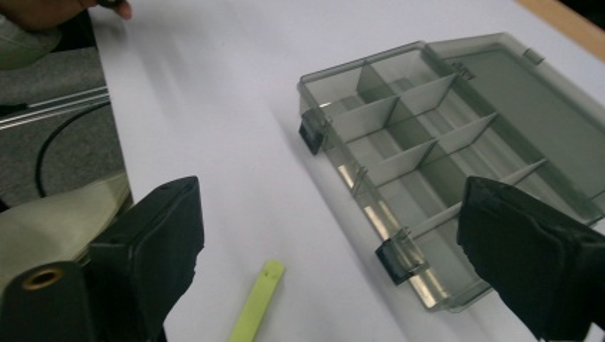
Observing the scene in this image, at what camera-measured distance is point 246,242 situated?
0.725ft

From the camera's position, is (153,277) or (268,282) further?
(268,282)

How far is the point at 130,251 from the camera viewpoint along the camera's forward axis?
5.8cm

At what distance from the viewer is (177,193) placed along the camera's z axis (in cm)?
8.0

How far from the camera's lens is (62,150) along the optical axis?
95.6cm

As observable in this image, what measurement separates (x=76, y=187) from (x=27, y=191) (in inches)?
4.84

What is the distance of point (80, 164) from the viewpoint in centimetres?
93.5

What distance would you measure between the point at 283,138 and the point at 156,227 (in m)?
0.209

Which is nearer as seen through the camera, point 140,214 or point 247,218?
point 140,214

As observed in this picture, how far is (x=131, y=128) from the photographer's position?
0.266 meters

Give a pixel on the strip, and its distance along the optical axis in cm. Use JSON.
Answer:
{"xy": [257, 302], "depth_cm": 19.6}

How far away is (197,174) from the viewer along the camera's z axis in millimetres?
247

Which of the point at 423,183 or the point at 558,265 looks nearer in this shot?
the point at 558,265

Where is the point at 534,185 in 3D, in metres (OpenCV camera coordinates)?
(0.184, 0.012, 0.243)

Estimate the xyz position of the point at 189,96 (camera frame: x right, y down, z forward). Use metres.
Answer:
(-0.106, -0.070, 0.289)

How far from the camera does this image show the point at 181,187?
3.27 inches

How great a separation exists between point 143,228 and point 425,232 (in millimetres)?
210

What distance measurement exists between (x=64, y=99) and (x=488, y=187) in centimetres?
129.9
